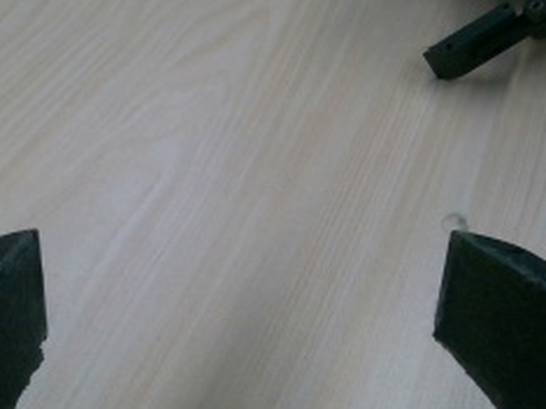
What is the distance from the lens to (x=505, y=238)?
228 mm

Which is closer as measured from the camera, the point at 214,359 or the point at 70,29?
the point at 214,359

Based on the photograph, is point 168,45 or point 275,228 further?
point 168,45

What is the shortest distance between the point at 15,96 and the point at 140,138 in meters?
0.07

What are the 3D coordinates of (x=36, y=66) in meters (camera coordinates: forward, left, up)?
(0.237, 0.117, 0.068)

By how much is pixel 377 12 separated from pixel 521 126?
10.0 centimetres

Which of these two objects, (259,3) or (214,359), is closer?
(214,359)

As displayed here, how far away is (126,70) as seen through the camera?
0.24 m

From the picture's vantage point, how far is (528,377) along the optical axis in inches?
3.21

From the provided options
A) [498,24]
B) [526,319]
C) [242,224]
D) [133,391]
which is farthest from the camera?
[498,24]

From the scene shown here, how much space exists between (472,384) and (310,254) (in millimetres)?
74

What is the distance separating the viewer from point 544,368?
79mm

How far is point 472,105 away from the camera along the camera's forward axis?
0.27 m

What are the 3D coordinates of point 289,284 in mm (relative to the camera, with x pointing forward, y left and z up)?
(198, -6, -31)

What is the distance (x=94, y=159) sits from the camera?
0.698 ft

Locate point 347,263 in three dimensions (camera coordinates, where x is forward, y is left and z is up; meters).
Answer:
(0.208, -0.029, -0.024)

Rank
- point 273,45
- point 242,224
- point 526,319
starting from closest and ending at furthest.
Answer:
1. point 526,319
2. point 242,224
3. point 273,45

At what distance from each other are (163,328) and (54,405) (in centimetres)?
4.5

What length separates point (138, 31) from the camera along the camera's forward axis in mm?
262

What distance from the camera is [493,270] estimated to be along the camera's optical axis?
0.289 ft

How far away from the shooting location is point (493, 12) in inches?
10.01

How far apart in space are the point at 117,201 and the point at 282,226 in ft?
0.23

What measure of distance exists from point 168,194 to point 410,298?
0.346 feet
